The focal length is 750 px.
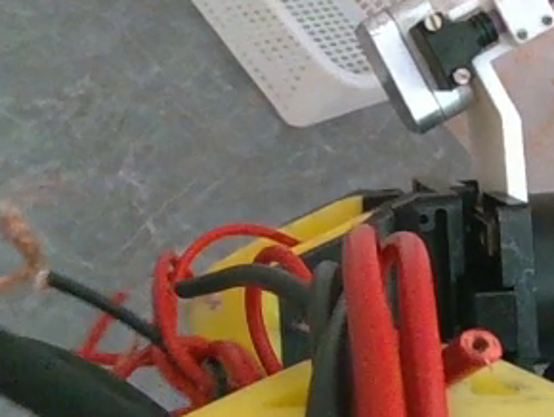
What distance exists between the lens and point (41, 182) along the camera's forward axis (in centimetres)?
52.4

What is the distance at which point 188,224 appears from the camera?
1.825ft

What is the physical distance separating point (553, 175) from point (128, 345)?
0.487 m

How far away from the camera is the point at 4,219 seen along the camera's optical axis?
1.639ft

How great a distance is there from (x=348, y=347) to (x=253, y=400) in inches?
0.45

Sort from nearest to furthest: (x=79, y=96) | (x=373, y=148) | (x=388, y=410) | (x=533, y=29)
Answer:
(x=388, y=410)
(x=533, y=29)
(x=79, y=96)
(x=373, y=148)

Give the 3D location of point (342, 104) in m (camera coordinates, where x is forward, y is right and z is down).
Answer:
(0.643, 0.057, -0.090)

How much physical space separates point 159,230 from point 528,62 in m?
0.431

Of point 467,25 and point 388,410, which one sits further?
point 467,25

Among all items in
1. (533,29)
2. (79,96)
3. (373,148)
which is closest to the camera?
(533,29)

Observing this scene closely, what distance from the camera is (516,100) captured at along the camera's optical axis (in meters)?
0.772

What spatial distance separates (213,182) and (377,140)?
188 millimetres

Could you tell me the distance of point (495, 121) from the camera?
22.3 cm

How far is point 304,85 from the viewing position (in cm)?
59.5

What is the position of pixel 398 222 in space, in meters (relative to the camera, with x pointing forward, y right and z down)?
(0.216, 0.035, 0.004)

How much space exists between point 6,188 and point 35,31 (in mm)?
151

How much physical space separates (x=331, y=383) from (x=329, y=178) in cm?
57.3

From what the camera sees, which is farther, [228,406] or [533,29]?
[533,29]

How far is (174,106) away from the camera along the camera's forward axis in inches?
24.35

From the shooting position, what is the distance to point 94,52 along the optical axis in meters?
0.615

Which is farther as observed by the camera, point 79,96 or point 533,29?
point 79,96

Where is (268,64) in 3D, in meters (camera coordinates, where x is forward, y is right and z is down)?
(0.630, -0.007, -0.121)

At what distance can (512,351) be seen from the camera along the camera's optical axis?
204 millimetres
